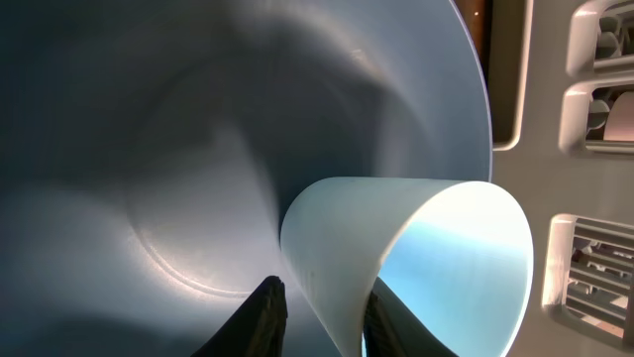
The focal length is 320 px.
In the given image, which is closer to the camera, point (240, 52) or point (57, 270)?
point (57, 270)

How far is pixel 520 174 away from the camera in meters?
0.193

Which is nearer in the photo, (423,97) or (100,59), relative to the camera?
(100,59)

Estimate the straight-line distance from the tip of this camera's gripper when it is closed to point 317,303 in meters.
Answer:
0.011

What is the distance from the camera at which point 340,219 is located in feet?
0.345

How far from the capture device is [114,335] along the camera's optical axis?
124mm

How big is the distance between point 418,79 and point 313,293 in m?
0.112

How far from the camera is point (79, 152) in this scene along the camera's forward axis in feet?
0.387

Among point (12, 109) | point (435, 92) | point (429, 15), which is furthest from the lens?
point (435, 92)

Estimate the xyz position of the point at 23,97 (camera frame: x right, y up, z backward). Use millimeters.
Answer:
(-101, 28, -108)

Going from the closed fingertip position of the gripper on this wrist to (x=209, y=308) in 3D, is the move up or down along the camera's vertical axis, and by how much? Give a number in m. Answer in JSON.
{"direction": "down", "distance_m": 0.026}

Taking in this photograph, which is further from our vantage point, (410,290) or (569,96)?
(569,96)

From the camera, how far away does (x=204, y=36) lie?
134 millimetres

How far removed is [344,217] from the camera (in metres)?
0.104

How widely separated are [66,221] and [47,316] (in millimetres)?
35

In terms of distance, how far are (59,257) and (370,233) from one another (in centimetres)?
11.5

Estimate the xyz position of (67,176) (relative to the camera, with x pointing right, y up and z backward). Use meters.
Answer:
(-0.092, 0.001, -0.117)

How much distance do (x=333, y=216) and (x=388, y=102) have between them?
8.8cm

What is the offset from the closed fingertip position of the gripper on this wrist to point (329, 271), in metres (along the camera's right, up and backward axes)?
(0.004, 0.006, -0.001)

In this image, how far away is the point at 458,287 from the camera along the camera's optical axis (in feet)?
0.421

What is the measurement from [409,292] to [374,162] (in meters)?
0.071

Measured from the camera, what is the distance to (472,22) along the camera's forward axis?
20.9 centimetres

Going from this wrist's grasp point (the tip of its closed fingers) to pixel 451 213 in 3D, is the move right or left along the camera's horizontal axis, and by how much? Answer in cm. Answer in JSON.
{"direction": "right", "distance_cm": 5.5}

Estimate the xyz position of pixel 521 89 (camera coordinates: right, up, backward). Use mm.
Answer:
(119, 53, -188)

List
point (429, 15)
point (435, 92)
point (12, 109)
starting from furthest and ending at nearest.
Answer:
point (435, 92), point (429, 15), point (12, 109)

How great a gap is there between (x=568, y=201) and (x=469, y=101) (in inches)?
3.31

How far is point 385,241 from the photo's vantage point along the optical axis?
0.080 meters
